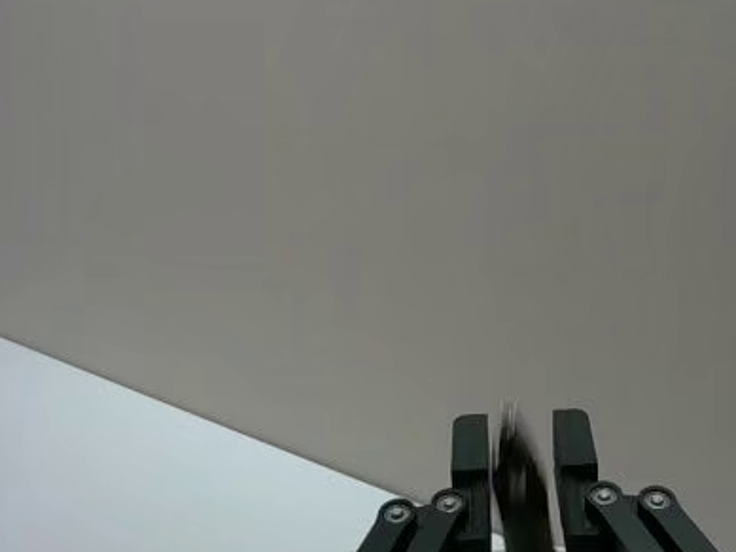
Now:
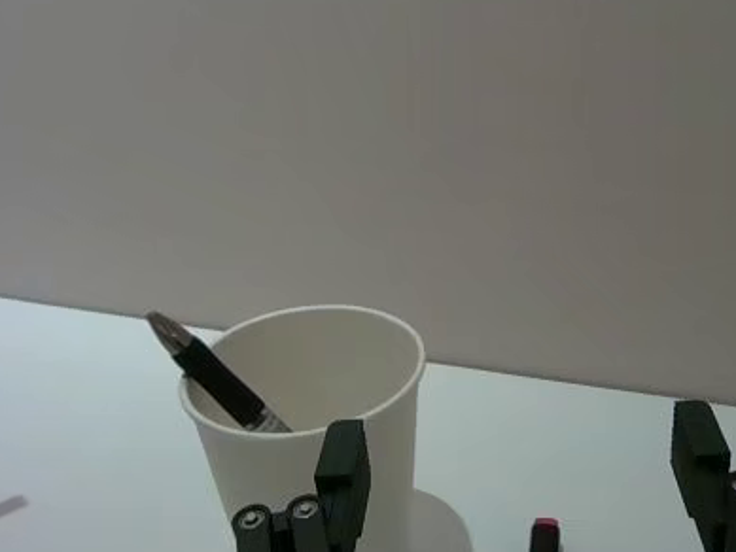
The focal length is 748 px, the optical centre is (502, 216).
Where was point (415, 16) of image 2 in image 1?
[684, 182]
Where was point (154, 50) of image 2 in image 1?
[374, 180]
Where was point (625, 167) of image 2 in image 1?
out of view
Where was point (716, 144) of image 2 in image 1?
out of view
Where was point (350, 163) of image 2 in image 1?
[575, 338]
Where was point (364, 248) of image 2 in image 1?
hidden
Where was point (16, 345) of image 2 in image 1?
[181, 471]
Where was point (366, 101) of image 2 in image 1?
[606, 271]
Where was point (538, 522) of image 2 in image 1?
out of view
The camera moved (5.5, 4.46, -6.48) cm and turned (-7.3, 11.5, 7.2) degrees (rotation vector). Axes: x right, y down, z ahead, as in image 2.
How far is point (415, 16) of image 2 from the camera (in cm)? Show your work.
Match in image 1: (684, 182)
Lens distortion: small
With the camera's turn undone = (684, 182) rotated by (7.3, -11.5, -7.2) degrees = (521, 75)
Disparity in x = 521 - 415 = 106 px
Pixels from centre = 521 - 502 = 19 px
Depth = (focal length * move right - pixels from centre * move ahead) / disparity = (748 * 5.5 - 19 * (-6.48)) / 106 = (4114 - (-123.12)) / 106 = 4237.12 / 106 = 40.0 cm
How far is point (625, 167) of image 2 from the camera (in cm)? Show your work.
Match in image 1: out of view, so can't triangulate
Depth by eye: about 39.9 cm
